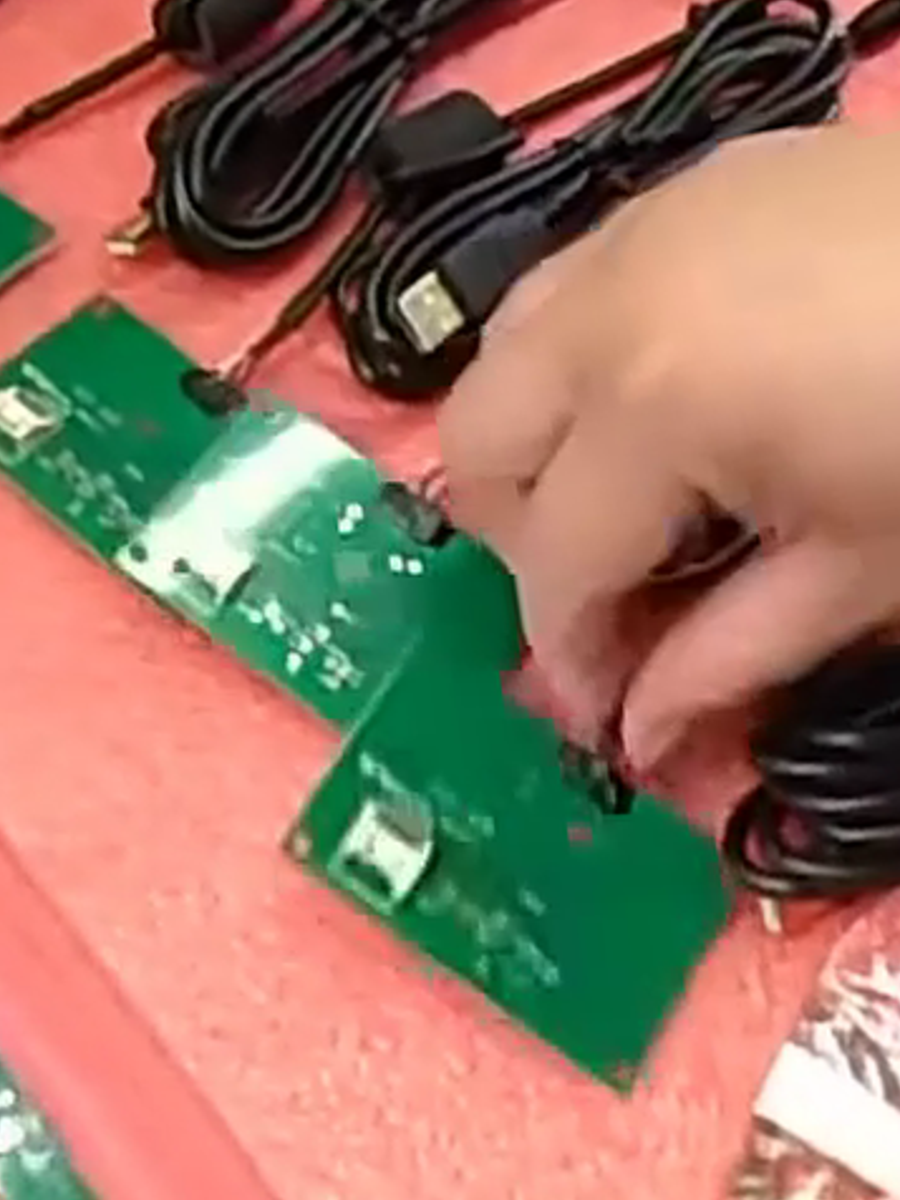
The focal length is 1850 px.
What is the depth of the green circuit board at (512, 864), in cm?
31.5
